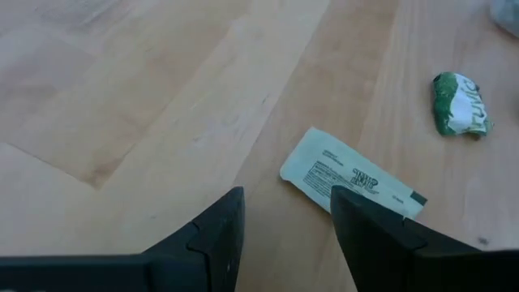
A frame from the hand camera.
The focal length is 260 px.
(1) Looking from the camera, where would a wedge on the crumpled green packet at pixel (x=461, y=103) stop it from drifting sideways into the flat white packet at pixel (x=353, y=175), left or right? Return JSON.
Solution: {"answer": "left"}
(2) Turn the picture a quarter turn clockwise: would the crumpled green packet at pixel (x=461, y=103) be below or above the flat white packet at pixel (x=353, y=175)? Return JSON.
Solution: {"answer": "below"}
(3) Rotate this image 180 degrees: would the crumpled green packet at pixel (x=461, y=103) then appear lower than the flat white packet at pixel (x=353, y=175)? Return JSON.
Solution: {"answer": "yes"}
